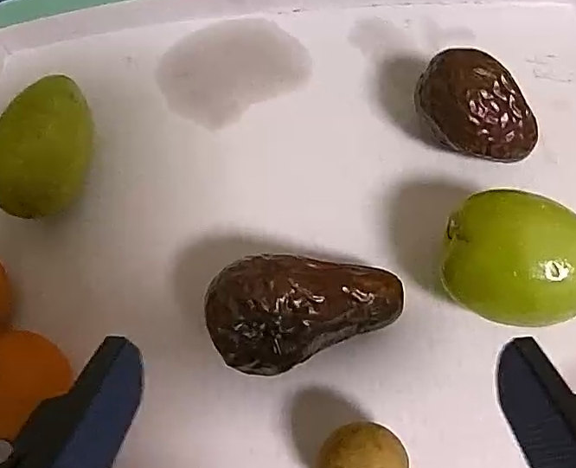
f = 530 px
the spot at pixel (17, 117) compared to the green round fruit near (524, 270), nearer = green round fruit near (524, 270)
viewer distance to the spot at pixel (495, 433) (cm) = 15.1
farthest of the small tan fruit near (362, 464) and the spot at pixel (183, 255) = spot at pixel (183, 255)
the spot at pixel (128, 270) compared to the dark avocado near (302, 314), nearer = dark avocado near (302, 314)
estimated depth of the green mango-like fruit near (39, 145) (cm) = 15.8
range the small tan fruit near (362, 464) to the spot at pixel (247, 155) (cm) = 11.2
